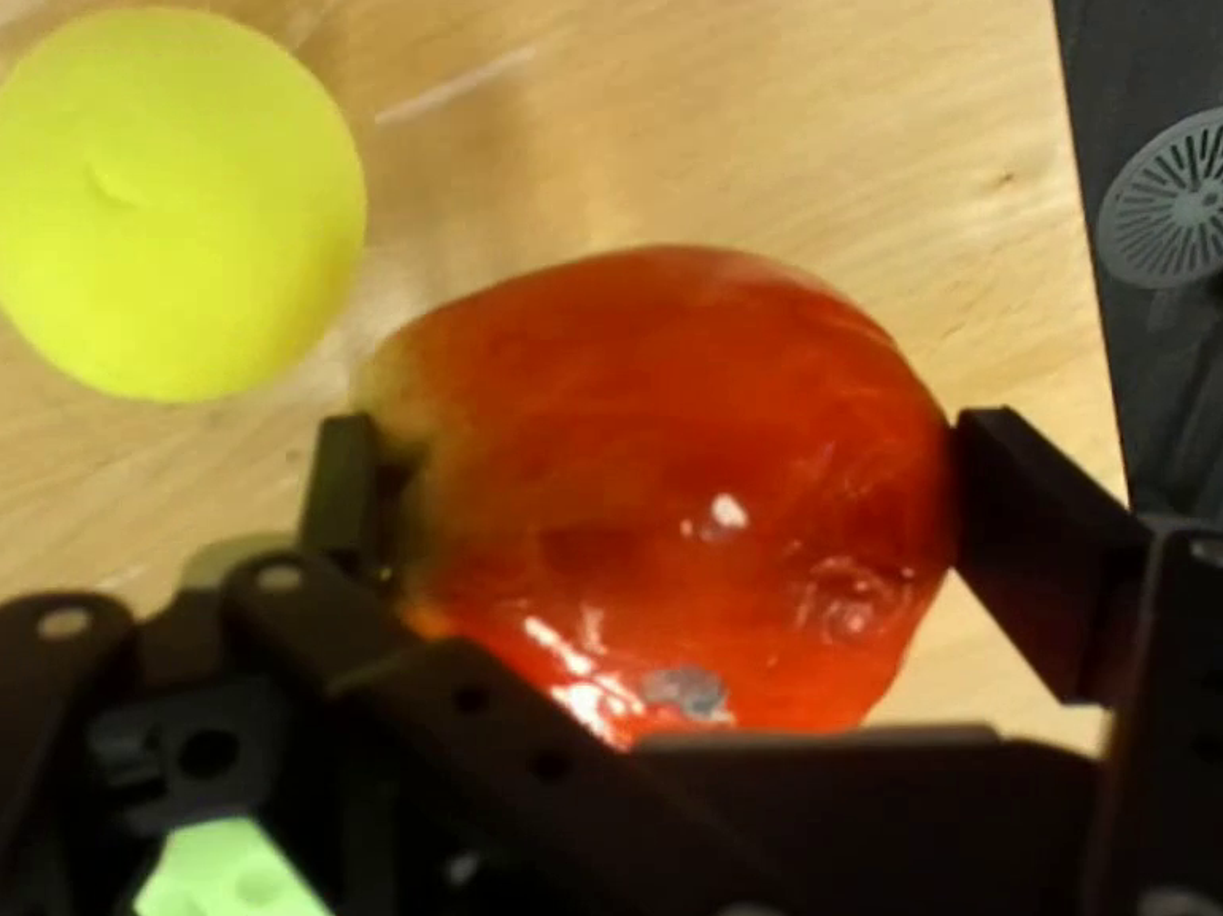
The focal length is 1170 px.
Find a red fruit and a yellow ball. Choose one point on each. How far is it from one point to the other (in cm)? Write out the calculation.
Red fruit: pixel (661, 418), depth ≈ 13.1 cm
Yellow ball: pixel (165, 192), depth ≈ 16.3 cm
Difference across the image ≈ 7.3 cm
Depth difference = 16.3 − 13.1 = 3.2 cm
Distance = √(difference across the image² + depth difference²) = √(7.3² + 3.2²) = 8.0 cm
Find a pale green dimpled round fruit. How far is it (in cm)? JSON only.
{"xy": [229, 907], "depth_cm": 25.6}
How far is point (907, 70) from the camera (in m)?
0.220
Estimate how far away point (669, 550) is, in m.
0.128
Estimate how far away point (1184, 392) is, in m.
1.458
